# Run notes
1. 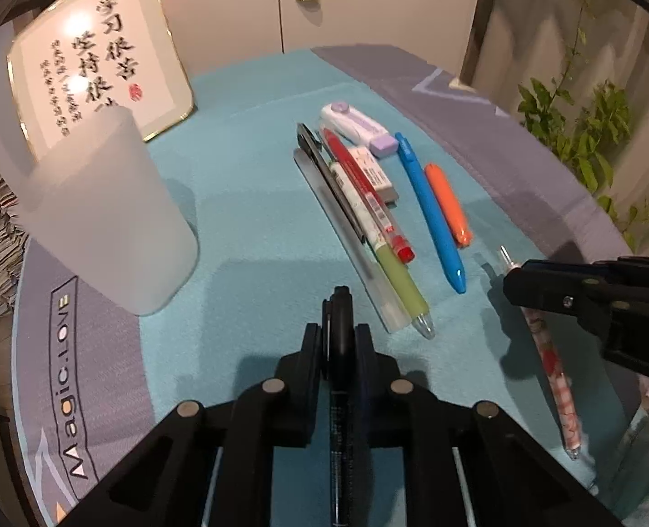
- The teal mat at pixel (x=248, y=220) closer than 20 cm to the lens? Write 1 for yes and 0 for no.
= 1
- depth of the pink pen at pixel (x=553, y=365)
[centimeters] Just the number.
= 10.0
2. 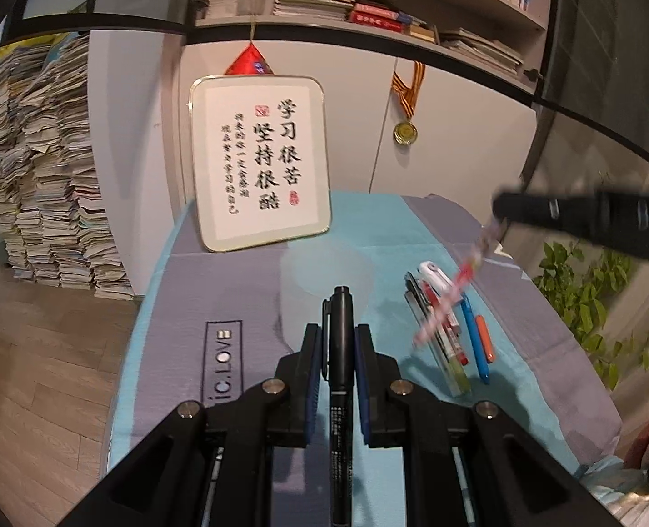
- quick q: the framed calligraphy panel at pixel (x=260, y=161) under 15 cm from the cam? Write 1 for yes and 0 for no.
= 0
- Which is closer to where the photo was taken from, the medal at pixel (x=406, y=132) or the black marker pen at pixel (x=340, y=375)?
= black marker pen
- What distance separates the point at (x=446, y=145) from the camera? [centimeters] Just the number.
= 67.9
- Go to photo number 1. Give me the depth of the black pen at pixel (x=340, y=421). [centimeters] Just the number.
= 10.0
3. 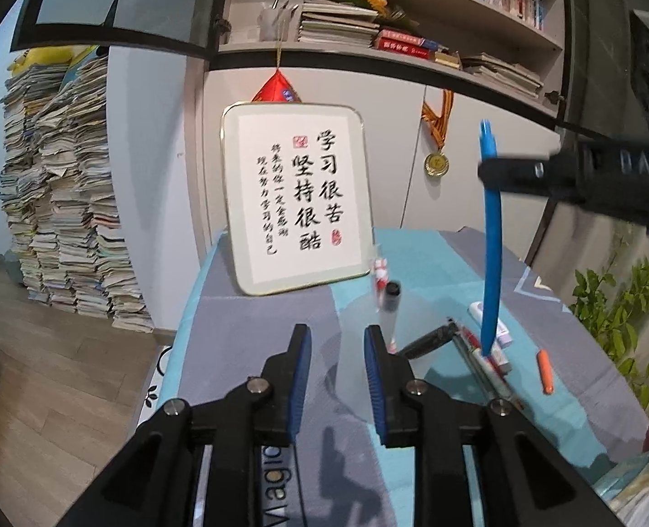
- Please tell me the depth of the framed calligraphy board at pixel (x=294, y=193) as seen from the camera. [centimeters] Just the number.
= 33.4
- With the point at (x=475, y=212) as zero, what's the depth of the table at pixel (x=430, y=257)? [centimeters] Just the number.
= -27.7
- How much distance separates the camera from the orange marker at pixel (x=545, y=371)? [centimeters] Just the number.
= 23.1
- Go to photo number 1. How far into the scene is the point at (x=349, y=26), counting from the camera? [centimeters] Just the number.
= 46.0
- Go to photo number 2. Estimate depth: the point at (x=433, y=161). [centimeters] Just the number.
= 70.9
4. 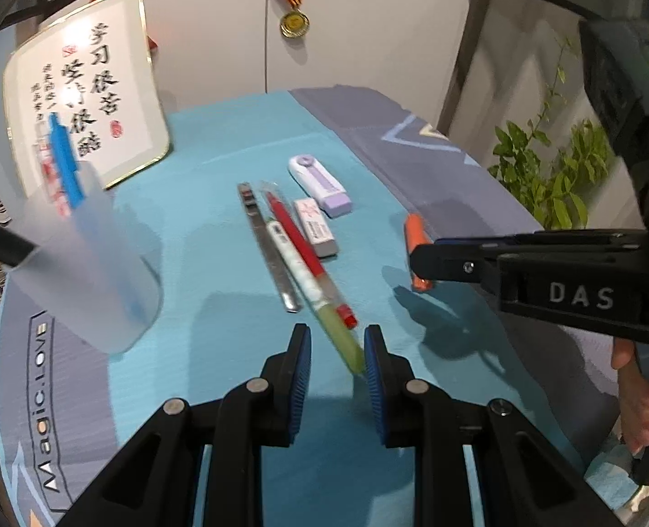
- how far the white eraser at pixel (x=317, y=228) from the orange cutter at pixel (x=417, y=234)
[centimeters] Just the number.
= 7.3
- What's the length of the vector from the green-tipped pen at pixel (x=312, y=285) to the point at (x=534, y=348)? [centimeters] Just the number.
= 16.1
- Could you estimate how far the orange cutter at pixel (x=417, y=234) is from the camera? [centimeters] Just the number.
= 19.5
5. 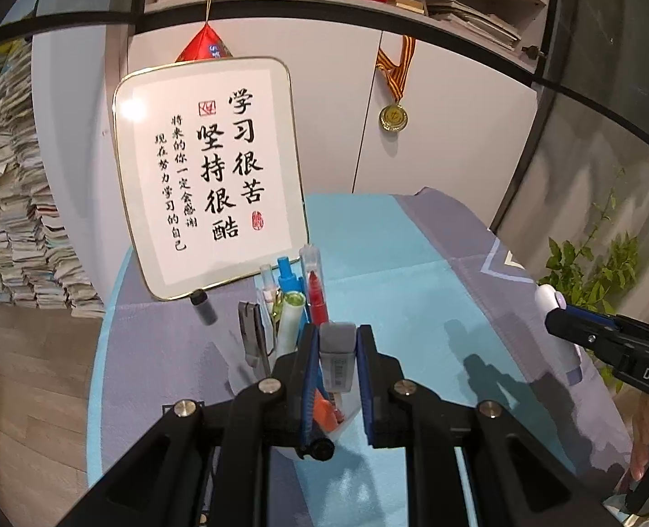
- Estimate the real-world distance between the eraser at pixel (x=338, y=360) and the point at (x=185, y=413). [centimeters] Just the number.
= 6.5
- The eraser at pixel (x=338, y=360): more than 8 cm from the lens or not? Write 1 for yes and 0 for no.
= 1
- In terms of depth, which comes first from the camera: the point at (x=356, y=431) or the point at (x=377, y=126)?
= point at (x=356, y=431)
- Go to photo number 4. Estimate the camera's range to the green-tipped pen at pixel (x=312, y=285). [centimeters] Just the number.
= 16.5
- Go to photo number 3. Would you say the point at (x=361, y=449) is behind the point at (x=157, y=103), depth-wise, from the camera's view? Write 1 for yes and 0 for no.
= 0
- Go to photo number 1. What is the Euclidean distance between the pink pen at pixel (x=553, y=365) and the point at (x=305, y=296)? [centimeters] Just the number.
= 13.7
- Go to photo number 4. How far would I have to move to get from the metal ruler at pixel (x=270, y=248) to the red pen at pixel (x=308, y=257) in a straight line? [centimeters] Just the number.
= 3.0
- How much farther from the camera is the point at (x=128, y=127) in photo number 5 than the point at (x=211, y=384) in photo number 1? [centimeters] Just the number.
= 7.6
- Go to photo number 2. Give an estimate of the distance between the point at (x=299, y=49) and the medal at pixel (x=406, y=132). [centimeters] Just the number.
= 33.8
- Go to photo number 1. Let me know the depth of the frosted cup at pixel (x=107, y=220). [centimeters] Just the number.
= 8.6
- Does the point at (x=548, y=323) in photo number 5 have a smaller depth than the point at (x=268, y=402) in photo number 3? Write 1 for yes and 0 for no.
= 0
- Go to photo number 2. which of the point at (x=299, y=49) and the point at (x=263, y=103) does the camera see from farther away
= point at (x=299, y=49)
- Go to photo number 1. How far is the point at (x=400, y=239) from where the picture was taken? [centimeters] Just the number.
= 13.9
